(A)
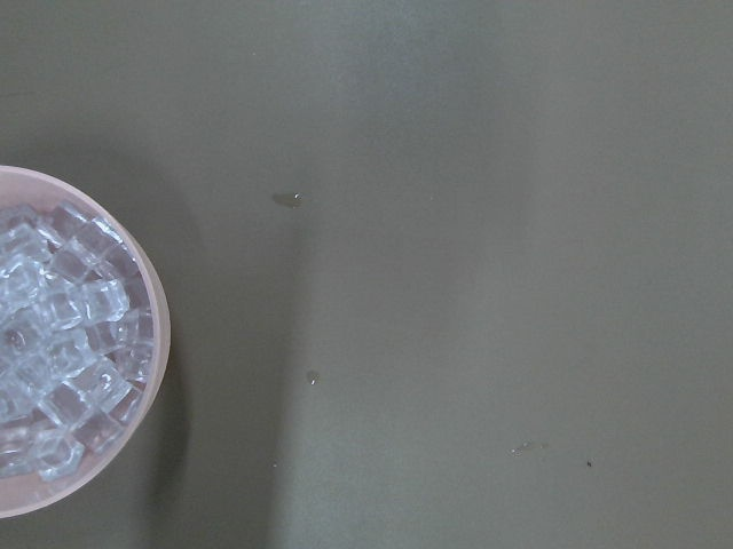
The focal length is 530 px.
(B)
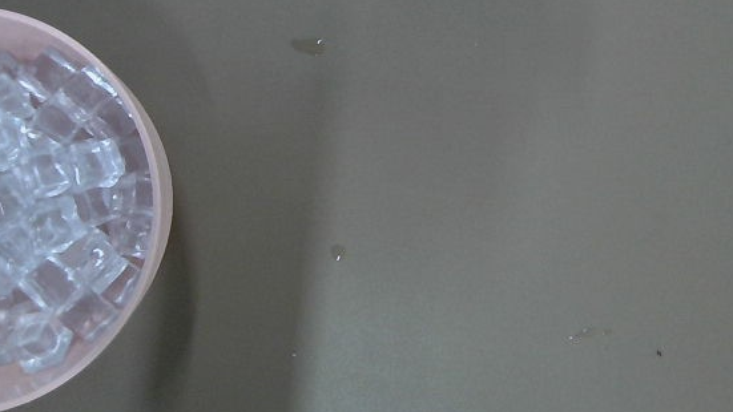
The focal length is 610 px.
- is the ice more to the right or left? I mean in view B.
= left
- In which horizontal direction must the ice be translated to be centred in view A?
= right
